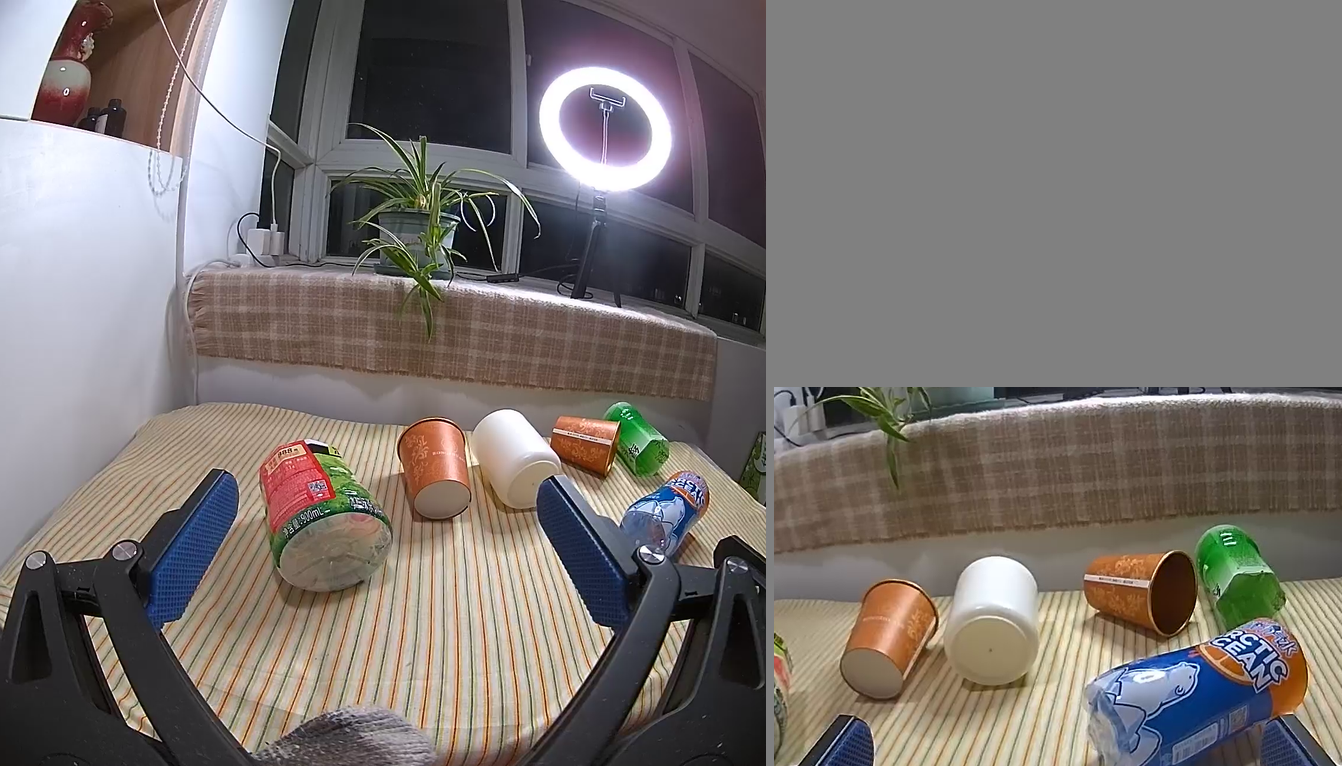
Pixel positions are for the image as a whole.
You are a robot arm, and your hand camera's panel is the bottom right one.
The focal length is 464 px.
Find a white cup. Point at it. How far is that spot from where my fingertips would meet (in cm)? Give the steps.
Where the fingertips would meet: at (1069, 711), depth ≈ 12.9 cm
White cup: at (995, 622), depth ≈ 32.0 cm
Ahead = object depth − fingertip depth = 32.0 − 12.9 = 19.1 cm
Right of the fingertips ≈ -5.0 cm
Down from the fingertips ≈ -0.9 cm
Total distance = √(ahead² + right² + down²) = √(19.1² + (-5.0)² + (-0.9)²) = 19.8 cm
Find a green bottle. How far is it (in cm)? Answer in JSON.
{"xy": [1237, 566], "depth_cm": 37.0}
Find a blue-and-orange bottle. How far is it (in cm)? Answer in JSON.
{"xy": [1196, 712], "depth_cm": 22.0}
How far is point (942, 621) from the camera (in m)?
0.454
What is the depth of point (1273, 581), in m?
0.356
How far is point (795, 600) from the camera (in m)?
0.541
